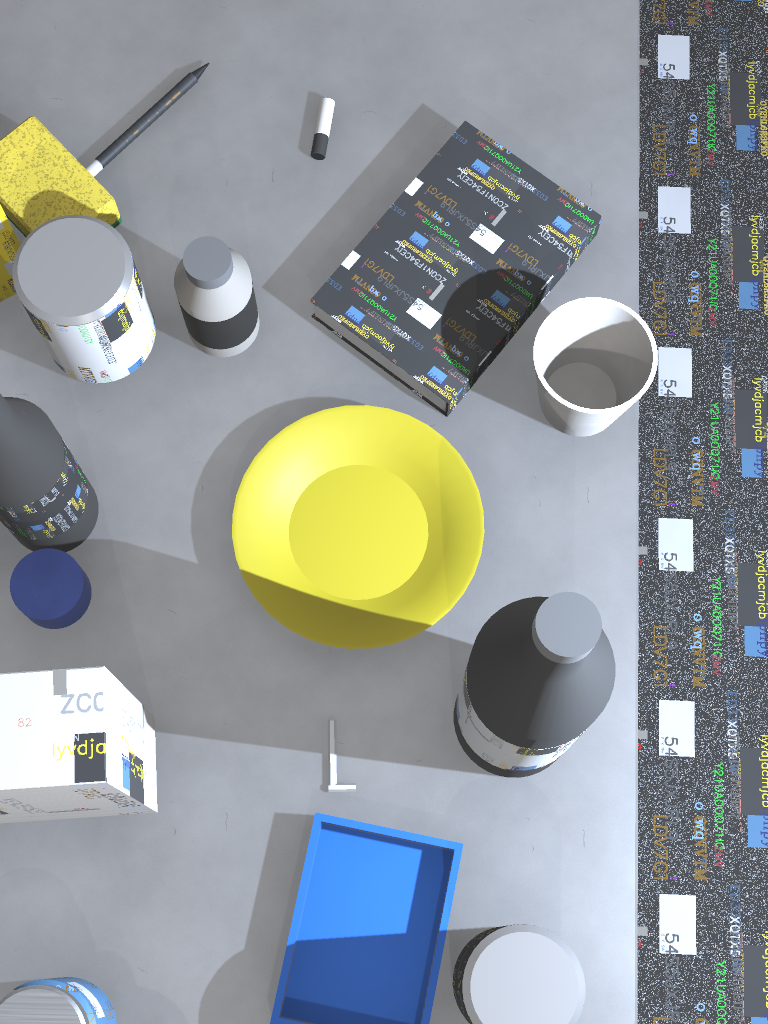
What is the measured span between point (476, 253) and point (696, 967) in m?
0.837

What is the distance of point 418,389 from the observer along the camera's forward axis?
1044mm

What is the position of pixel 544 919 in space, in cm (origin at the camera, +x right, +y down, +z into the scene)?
(9.9, 25.1, 95.8)

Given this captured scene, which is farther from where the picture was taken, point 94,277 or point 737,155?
point 737,155

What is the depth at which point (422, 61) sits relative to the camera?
111.7 cm

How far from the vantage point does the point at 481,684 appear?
801 mm

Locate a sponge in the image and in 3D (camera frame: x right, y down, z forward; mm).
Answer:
(47,181), at (-227, -223, 1053)

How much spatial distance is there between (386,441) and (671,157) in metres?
0.898

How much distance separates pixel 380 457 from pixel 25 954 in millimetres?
383

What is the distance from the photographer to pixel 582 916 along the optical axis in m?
0.958

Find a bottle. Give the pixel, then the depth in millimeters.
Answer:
(533, 683), 764 millimeters

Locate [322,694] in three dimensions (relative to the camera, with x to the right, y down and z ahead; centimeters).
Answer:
(-3.9, 11.7, 99.5)

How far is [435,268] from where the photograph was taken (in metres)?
1.043

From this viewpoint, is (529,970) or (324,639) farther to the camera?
(324,639)

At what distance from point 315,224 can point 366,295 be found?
0.079 metres

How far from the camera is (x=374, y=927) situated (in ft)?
3.128

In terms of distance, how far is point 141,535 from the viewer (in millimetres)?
1022

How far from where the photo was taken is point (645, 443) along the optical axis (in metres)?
1.690

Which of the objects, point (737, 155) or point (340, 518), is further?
point (737, 155)
